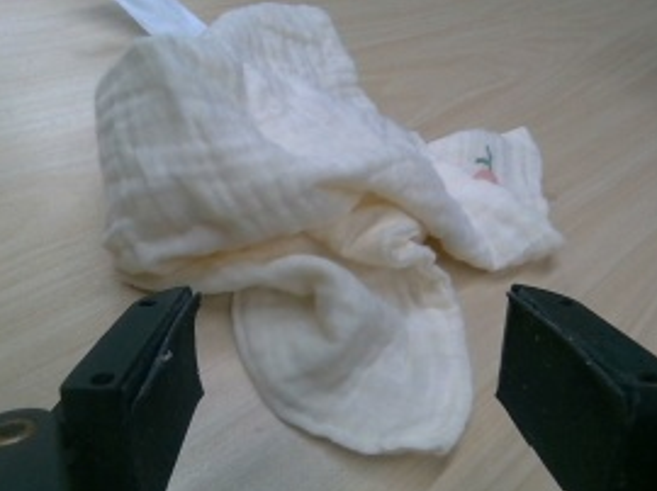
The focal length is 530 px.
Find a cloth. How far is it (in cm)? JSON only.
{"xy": [283, 198], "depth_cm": 15.6}
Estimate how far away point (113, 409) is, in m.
0.068
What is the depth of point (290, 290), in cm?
17.0
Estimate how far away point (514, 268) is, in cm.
21.4
